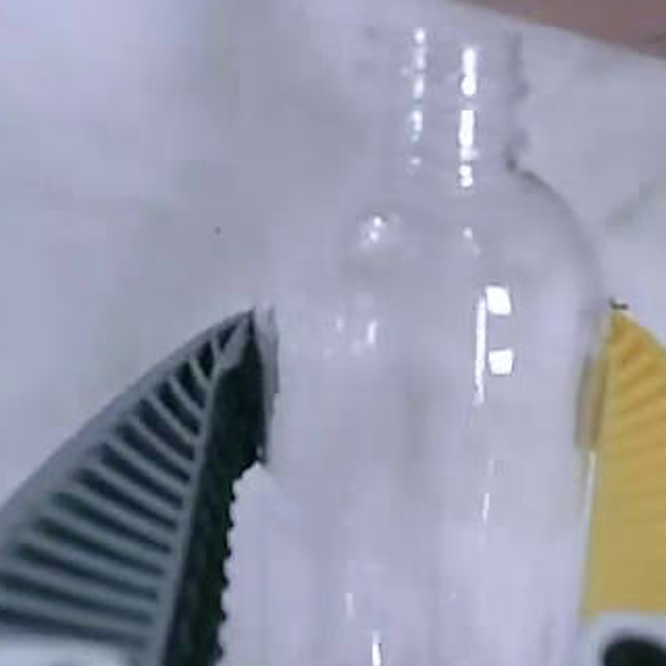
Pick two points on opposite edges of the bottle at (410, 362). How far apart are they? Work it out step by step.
Actual size ≈ 4.1 cm
Edges: (278, 355), (584, 372)
Size in the image = √((584 - 278)² + (372 - 355)²) = 306 px
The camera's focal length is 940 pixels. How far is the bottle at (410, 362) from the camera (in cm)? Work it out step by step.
Depth = focal length · actual size / size in the image = 940 · 4.1 / 306 = 12.6 cm
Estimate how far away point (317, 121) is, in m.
0.151
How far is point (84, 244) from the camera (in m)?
0.150
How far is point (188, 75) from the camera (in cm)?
15.0
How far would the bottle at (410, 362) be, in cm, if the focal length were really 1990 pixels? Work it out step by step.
Depth = focal length · actual size / size in the image = 1990 · 4.1 / 306 = 26.7 cm
